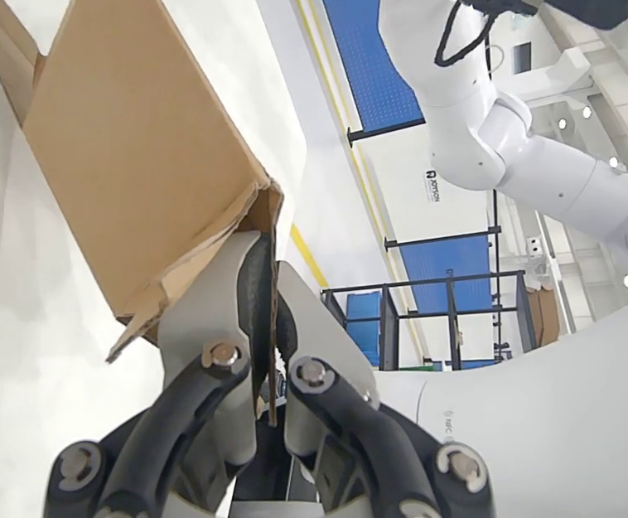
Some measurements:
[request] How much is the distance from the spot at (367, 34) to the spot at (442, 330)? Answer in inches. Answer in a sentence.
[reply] Taking depth into account, the spot at (367, 34) and the spot at (442, 330) are 106.0 inches apart.
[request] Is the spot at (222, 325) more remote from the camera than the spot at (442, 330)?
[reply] no
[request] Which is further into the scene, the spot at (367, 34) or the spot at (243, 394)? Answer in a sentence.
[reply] As for the spot at (367, 34) and the spot at (243, 394), the farther away is the spot at (367, 34).
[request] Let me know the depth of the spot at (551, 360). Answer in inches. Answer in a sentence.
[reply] The camera is separated from the spot at (551, 360) by 18.6 inches.
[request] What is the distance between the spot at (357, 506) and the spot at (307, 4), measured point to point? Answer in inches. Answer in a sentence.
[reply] Between the spot at (357, 506) and the spot at (307, 4), the distance is 135.1 inches.
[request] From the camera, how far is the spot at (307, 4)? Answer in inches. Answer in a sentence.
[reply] Looking through the camera, the spot at (307, 4) is about 114.7 inches away.
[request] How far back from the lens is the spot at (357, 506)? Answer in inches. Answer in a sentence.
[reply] In camera coordinates, the spot at (357, 506) has a depth of 2.5 inches.
